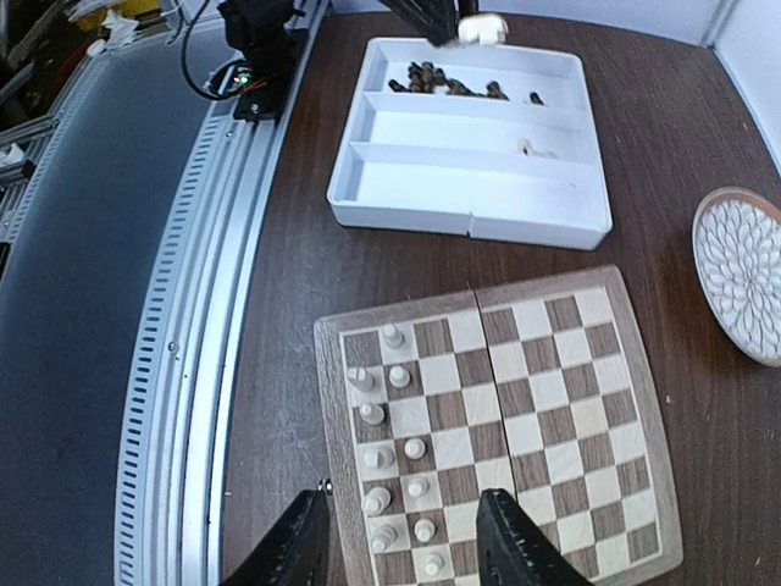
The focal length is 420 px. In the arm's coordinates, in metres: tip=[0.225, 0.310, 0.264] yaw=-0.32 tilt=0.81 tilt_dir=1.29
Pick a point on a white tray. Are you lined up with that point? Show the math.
White tray: pixel (427, 164)
Going straight down, the gripper lands at: (414, 474)
Error right in the picture ≈ 0.022 m
Error up in the picture ≈ 0.306 m
Picture right, in the arm's axes = (cos(yaw), sin(yaw)) = (cos(-0.32), sin(-0.32)) = (0.949, -0.315)
Picture up, in the arm's axes = (-sin(yaw), cos(yaw)) = (0.315, 0.949)
Move = error right · picture right + error up · picture up = 0.022 · (0.949, -0.315) + 0.306 · (0.315, 0.949) = (0.117, 0.283) m
Target = tip + move = (0.225, 0.310) + (0.117, 0.283) = (0.342, 0.593) m
Distance to move = √(0.117² + 0.283²) = 0.306 m
Lined up (within 0.02 m)? 0.306 ≥ 0.02, so no
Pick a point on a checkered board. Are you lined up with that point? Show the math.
Checkered board: pixel (530, 399)
Going straight down, the gripper lands at: (414, 474)
Error right in the picture ≈ 0.094 m
Error up in the picture ≈ 0.055 m
Picture right, in the arm's axes = (cos(yaw), sin(yaw)) = (cos(-0.32), sin(-0.32)) = (0.949, -0.315)
Picture up, in the arm's axes = (-sin(yaw), cos(yaw)) = (0.315, 0.949)
Move = error right · picture right + error up · picture up = 0.094 · (0.949, -0.315) + 0.055 · (0.315, 0.949) = (0.107, 0.023) m
Target = tip + move = (0.225, 0.310) + (0.107, 0.023) = (0.332, 0.333) m
Distance to move = √(0.107² + 0.023²) = 0.109 m
Lined up (within 0.02 m)? 0.109 ≥ 0.02, so no
